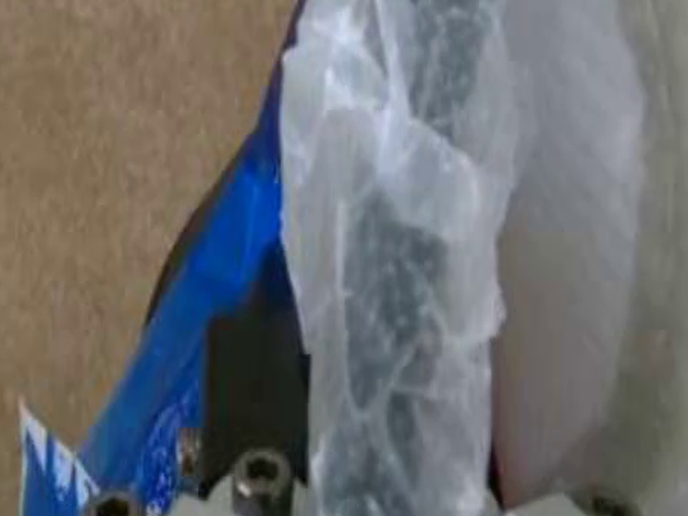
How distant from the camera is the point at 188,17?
53.2 cm

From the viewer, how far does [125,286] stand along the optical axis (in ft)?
1.478

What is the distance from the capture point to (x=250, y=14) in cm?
54.7

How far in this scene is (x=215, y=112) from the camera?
1.675ft

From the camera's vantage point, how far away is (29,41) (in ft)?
1.607

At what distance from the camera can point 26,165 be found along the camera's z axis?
0.459 m

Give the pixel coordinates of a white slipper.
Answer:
[639,203]

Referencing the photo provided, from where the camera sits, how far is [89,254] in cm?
45.1

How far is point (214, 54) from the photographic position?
0.527m
